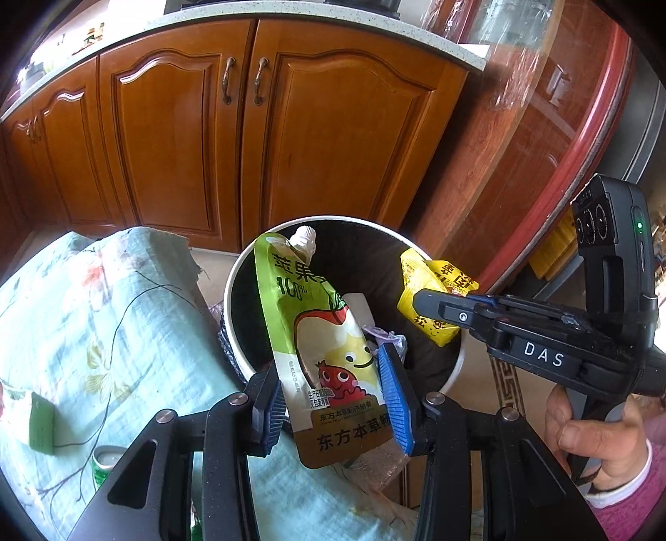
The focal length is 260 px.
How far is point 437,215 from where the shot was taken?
0.681 m

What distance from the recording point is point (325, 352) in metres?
0.111

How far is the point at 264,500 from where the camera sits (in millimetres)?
110

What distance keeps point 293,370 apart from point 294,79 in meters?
0.502

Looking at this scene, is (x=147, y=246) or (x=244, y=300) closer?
(x=244, y=300)

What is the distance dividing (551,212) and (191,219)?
0.829m

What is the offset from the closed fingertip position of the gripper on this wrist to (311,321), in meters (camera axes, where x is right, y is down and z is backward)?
(-0.012, -0.018, 0.014)

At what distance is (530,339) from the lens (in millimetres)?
108

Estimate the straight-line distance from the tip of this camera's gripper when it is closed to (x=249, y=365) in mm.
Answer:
66

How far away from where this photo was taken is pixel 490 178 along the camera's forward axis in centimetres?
46.8

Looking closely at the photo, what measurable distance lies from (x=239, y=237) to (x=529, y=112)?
0.768 meters

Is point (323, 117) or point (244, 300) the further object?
point (323, 117)

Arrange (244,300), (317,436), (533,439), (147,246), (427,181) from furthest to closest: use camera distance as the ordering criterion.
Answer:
(427,181) → (147,246) → (244,300) → (317,436) → (533,439)

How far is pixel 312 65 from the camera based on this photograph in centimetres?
34.9

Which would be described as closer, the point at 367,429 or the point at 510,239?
the point at 367,429

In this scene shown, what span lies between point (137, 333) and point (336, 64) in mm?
502

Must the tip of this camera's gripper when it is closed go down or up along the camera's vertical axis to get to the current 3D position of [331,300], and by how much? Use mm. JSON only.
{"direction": "up", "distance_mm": 26}

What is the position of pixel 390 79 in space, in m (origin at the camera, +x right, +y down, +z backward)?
(0.097, -0.382, -0.369)

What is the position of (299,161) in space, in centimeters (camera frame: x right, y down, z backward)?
(-8.4, -26.3, -51.3)

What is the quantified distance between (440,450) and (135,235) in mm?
331

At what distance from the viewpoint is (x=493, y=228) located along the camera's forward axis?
522mm

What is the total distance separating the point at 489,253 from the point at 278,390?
1.996ft

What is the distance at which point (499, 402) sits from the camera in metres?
0.823

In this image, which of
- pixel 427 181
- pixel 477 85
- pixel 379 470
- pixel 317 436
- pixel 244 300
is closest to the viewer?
pixel 317 436

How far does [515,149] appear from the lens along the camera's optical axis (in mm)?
392

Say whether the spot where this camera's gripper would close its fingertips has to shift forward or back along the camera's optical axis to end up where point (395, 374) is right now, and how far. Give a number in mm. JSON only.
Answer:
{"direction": "back", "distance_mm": 36}

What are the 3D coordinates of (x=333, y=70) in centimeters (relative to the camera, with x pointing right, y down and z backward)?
(-1.0, -39.1, -35.9)
